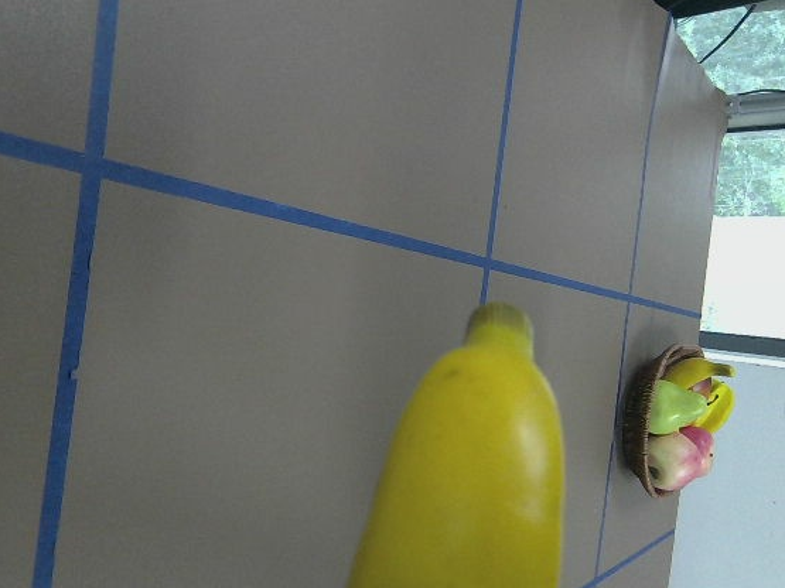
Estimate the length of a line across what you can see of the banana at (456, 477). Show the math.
Actual size ≈ 3.3 cm
Opposite edges: (384, 469), (563, 490)
Size in the image = √((563 - 384)² + (490 - 469)²) = 180 px
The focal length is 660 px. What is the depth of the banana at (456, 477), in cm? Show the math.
Distance = focal length · actual size / size in the image = 660 · 3.3 / 180 = 12.1 cm
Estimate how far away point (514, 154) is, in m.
0.63
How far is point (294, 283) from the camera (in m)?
0.43
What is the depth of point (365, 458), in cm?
50.5
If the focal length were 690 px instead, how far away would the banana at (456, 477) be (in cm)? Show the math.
Distance = focal length · actual size / size in the image = 690 · 3.3 / 180 = 12.7 cm
